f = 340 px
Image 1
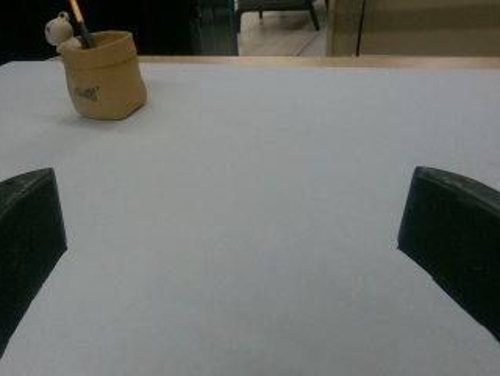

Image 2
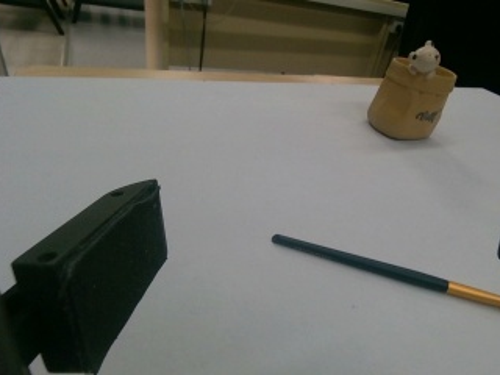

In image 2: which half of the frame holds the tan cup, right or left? Right
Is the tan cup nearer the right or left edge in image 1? Left
